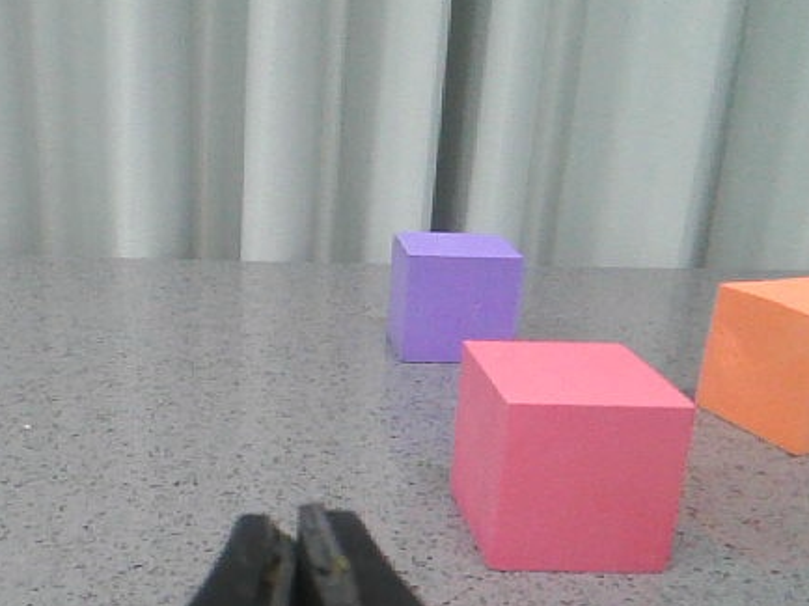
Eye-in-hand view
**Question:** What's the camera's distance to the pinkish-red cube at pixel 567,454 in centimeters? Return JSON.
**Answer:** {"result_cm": 29.0}

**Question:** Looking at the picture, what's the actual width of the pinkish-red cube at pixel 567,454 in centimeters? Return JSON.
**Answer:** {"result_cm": 8.1}

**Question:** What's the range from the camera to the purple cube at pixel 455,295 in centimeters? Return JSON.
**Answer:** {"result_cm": 48.5}

